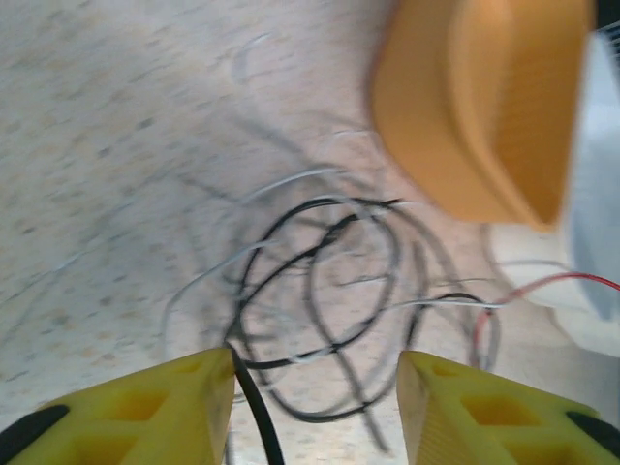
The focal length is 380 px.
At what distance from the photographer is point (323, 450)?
19.6 centimetres

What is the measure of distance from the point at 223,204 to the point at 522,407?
0.13m

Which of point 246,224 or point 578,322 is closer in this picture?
point 246,224

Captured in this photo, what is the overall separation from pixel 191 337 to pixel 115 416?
0.284 feet

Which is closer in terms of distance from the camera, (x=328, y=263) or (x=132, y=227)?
(x=132, y=227)

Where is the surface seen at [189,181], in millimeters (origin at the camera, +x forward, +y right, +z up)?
(155, -50, 21)

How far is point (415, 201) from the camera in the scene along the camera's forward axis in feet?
0.84

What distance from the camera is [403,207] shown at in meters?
0.25

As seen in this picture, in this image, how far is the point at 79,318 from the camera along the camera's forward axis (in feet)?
0.42

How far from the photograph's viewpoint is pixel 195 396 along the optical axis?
0.07 m

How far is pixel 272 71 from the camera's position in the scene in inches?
7.22

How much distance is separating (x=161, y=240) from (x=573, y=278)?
27.6 cm

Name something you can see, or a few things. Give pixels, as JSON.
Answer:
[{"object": "black strand", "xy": [254, 408]}, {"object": "thin pale cable", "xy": [292, 178]}]

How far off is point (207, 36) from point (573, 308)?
1.136 ft

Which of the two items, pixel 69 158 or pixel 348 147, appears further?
pixel 348 147

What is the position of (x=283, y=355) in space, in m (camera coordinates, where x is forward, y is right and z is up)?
(0.183, -0.013, -0.060)

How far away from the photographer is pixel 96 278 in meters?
0.13

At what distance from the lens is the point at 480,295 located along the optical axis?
0.31 m
